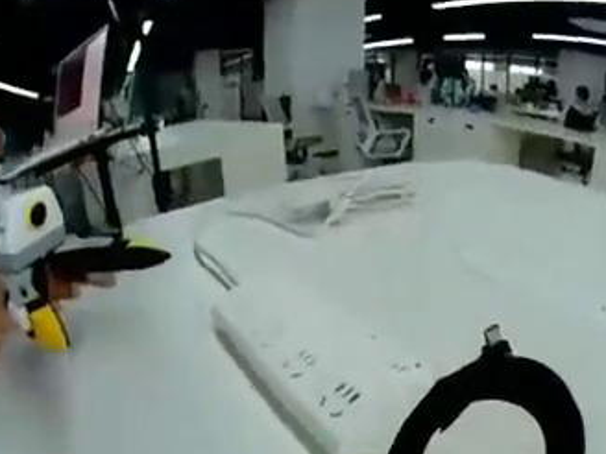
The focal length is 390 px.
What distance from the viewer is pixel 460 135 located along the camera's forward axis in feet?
8.870

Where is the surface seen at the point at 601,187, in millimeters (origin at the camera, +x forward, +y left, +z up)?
(1758, -1665, 306)

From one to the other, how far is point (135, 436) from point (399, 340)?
0.229m

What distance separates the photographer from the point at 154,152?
178.0 cm

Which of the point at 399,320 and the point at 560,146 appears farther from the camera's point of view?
the point at 560,146

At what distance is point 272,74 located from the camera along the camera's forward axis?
4.861 m

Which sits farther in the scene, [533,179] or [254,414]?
[533,179]

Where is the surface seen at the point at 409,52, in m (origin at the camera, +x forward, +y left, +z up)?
(5.261, -1.407, 2.649)

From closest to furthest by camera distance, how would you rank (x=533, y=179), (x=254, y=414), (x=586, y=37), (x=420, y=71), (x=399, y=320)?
(x=254, y=414), (x=399, y=320), (x=533, y=179), (x=586, y=37), (x=420, y=71)

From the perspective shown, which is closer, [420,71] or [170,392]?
[170,392]

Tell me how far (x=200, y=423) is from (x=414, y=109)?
3.315 metres

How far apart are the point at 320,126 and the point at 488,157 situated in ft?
7.820

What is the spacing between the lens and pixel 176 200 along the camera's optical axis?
2.279 metres

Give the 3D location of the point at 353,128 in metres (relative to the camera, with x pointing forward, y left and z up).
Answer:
(3.710, -0.457, 0.968)

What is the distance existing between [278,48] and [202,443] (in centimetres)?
508.8

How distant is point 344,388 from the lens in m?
0.221

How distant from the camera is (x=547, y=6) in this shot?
3769mm

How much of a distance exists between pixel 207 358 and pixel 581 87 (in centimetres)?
549.0

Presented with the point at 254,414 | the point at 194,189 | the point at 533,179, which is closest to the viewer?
the point at 254,414

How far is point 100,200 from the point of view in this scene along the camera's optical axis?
1.814 m

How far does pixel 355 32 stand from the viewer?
14.938 ft

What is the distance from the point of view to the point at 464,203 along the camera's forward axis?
2.133 ft

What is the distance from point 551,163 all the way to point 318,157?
2407 mm
